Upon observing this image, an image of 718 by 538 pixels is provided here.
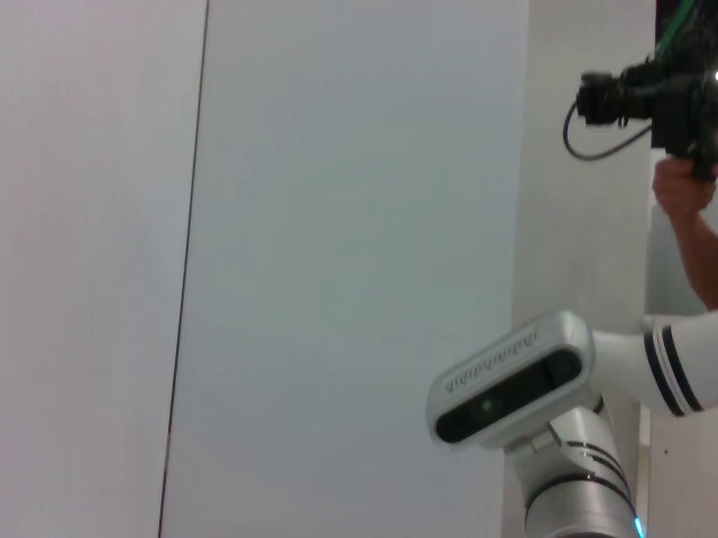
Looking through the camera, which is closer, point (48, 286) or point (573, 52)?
point (48, 286)

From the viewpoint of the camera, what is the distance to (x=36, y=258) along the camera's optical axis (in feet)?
1.833

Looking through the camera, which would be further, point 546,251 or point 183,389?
point 546,251

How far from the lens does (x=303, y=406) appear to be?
31.45 inches

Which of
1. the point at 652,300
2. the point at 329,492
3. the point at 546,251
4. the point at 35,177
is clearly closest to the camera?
the point at 35,177

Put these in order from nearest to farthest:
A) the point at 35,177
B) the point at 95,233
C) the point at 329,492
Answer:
the point at 35,177, the point at 95,233, the point at 329,492

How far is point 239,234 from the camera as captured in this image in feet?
2.721

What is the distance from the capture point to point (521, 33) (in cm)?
83.8

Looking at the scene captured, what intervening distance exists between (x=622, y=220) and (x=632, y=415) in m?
0.483

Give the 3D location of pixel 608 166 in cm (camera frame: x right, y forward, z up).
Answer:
(65.3, 174.9, 26.9)

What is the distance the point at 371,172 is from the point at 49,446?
0.455 meters

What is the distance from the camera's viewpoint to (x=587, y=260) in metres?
1.721

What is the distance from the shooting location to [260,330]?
0.814m

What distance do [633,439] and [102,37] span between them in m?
1.511

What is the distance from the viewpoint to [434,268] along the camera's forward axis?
0.804 metres

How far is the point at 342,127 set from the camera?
833 mm

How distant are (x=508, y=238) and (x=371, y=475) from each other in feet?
1.043

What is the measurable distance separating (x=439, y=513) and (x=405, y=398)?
13.2 cm

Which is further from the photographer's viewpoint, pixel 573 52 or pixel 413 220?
pixel 573 52

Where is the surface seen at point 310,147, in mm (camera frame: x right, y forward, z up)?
(-50, 833, 152)

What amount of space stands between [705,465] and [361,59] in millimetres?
1335

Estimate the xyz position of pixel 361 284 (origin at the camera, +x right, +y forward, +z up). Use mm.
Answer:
(12, 809, -14)

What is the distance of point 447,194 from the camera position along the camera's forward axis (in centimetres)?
81.4
